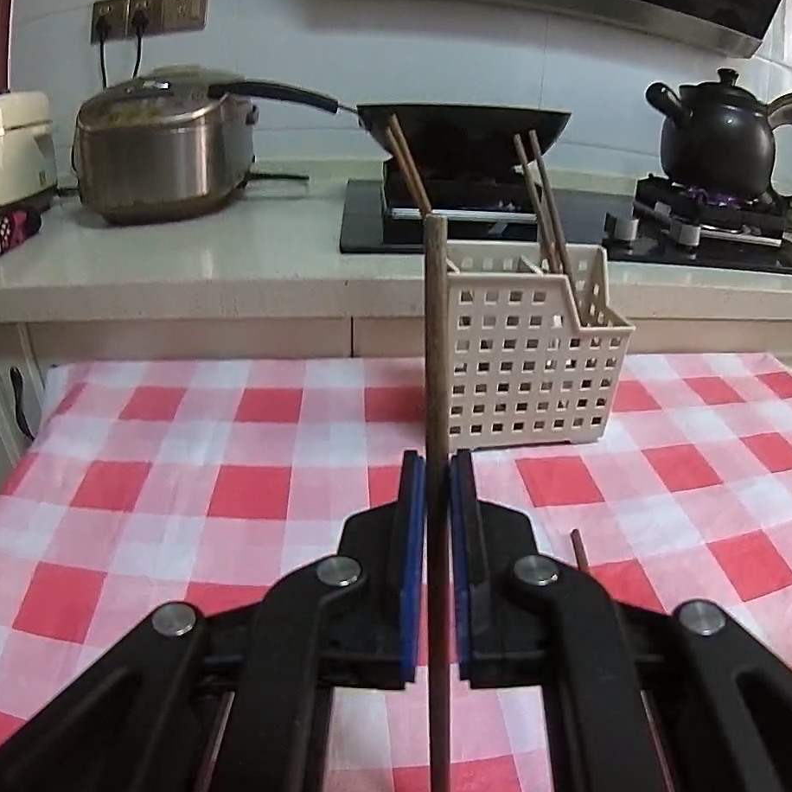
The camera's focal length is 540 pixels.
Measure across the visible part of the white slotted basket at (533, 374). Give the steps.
Actual span ~ 15.8 cm
Opposite edges: (539, 249), (539, 443)
Span in pixels = 443 - 249 = 194 px
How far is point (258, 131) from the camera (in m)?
0.958
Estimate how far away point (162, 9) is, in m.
0.801
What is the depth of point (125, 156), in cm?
58.3
